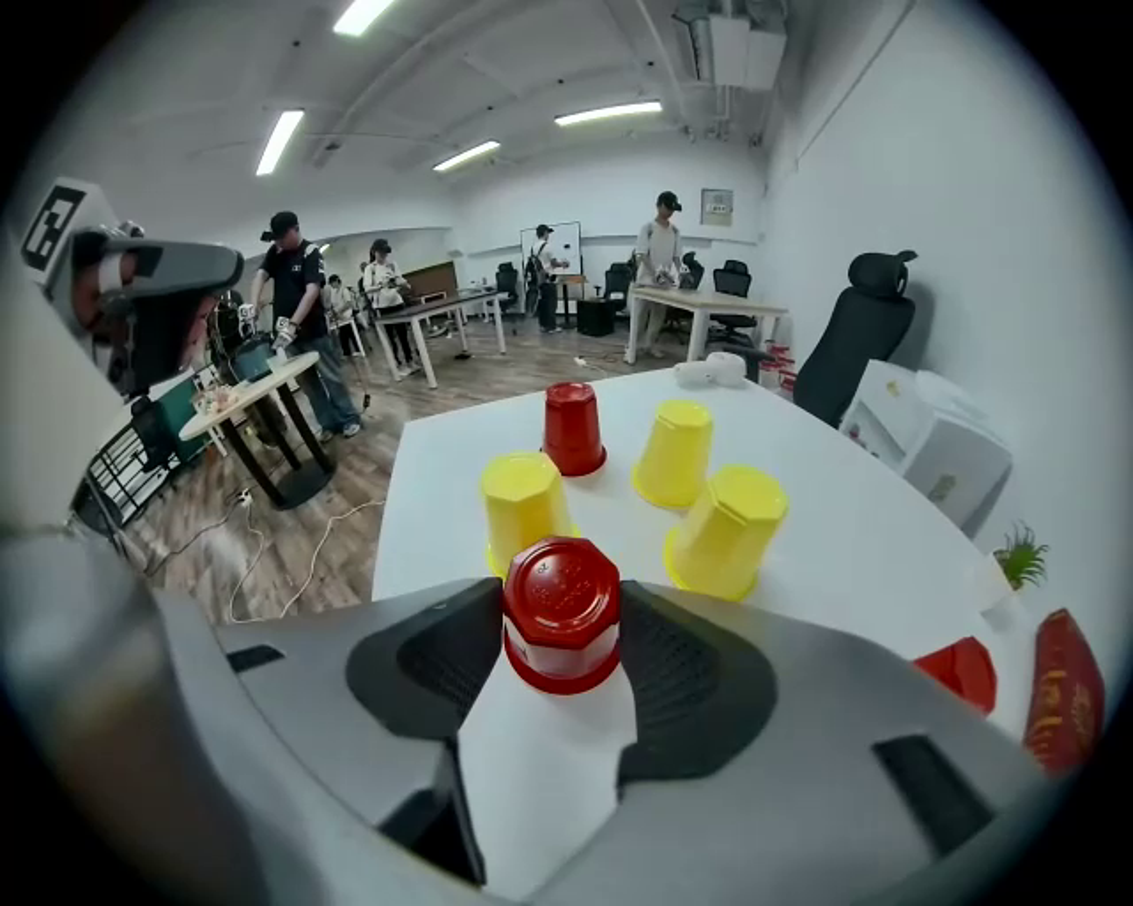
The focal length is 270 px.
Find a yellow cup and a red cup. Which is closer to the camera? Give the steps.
Yellow cup: at (670, 469), depth ~ 21.2 cm
Red cup: at (572, 436), depth ~ 24.6 cm
Compare the depths: 21.2 < 24.6
Closer to the camera: yellow cup
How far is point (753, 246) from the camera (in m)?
2.85
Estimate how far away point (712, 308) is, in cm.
154.8
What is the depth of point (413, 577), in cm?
18.3
